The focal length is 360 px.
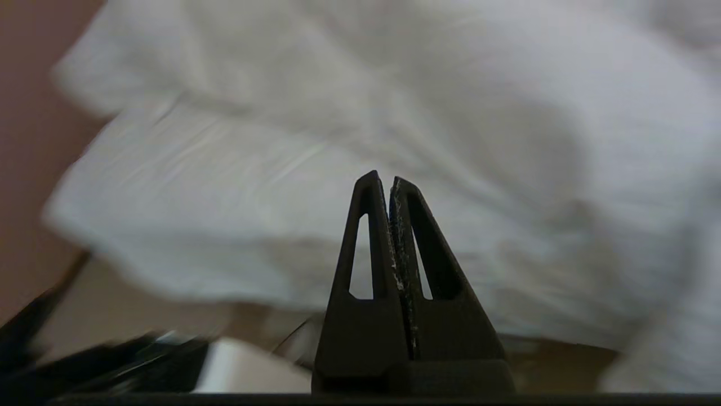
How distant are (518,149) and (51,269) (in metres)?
1.935

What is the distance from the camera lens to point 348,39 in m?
0.567

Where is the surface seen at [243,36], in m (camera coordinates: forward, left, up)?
(0.714, 0.233, 0.330)

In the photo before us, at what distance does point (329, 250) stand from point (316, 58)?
318mm

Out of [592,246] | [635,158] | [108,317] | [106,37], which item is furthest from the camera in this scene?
[108,317]

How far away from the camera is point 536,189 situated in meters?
0.381

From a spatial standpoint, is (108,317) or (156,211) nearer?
(156,211)

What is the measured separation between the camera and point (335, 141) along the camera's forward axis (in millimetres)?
616

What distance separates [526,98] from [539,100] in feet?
0.043

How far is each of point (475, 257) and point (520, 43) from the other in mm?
253

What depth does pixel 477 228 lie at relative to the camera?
18.14 inches

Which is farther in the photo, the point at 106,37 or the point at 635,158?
the point at 106,37

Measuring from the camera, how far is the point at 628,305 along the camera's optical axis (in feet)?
1.393

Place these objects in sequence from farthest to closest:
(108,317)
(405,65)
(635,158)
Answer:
(108,317) → (405,65) → (635,158)

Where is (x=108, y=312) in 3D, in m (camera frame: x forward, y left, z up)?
(1.444, 1.008, -0.430)

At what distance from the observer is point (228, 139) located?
2.448ft

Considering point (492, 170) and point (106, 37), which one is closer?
point (492, 170)

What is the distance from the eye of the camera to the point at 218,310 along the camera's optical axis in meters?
1.236

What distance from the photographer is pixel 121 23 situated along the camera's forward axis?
89.6cm

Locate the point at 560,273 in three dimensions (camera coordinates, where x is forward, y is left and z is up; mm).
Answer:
(434, -238, -83)

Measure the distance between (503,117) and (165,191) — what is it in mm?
651

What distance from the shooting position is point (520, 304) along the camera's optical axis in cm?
49.1

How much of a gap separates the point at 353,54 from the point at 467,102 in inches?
9.77
